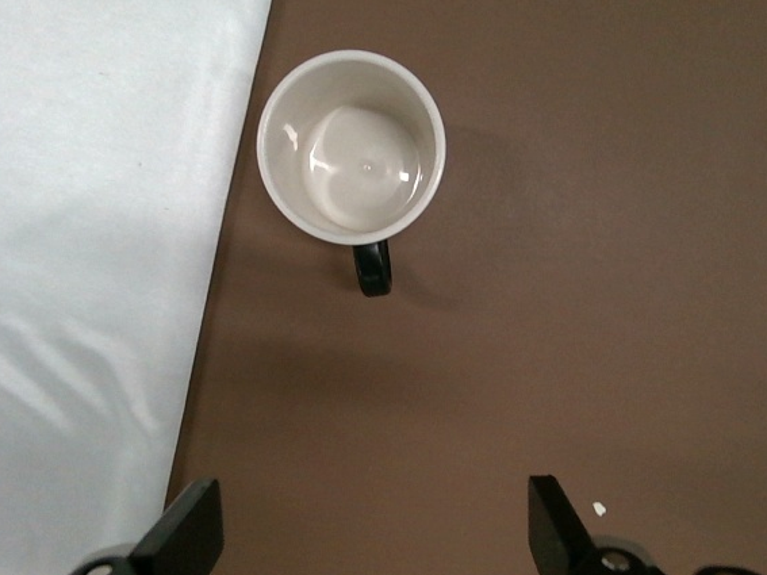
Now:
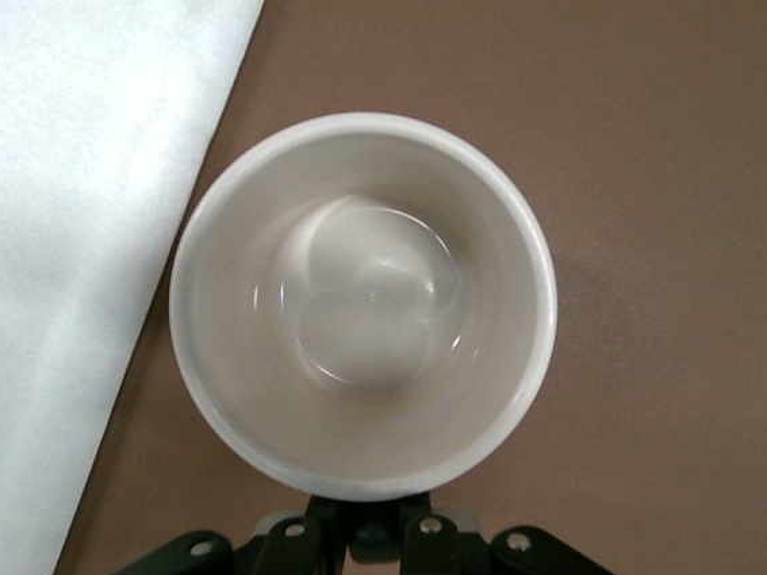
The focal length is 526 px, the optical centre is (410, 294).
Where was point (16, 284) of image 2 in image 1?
[154, 170]
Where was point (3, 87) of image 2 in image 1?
[130, 48]
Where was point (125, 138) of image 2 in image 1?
[205, 71]
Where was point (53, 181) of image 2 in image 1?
[166, 104]
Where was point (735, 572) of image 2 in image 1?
[612, 304]
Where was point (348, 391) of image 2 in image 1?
[358, 209]
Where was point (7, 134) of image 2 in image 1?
[136, 78]
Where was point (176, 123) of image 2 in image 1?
[235, 58]
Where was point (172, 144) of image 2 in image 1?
[234, 71]
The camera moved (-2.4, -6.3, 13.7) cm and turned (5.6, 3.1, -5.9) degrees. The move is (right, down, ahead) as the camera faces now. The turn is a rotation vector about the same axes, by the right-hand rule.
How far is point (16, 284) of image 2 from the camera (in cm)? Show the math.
In image 1: (154, 170)
Lens distortion: small
Corrected for the turn = (154, 170) rotated by (-5.6, -3.1, 5.9) degrees = (135, 193)
Shift in x = 135 - 16 = 119 px
Pixels from centre = 135 - 410 = -275 px
Depth = (focal length · move right - pixels from centre · move ahead) / shift = (526 · (-2.4) - (-275) · 13.7) / 119 = (-1262.4 - (-3767.5)) / 119 = 2505.1 / 119 = 21.1 cm
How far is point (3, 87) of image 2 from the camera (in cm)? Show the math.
In image 1: (130, 48)
Lens distortion: small
Corrected for the turn = (130, 48) rotated by (-5.6, -3.1, 5.9) degrees = (130, 74)
Shift in x = 130 - 3 = 127 px
Pixels from centre = 130 - 410 = -280 px
Depth = (focal length · move right - pixels from centre · move ahead) / shift = (526 · (-2.4) - (-280) · 13.7) / 127 = (-1262.4 - (-3836)) / 127 = 2573.6 / 127 = 20.3 cm
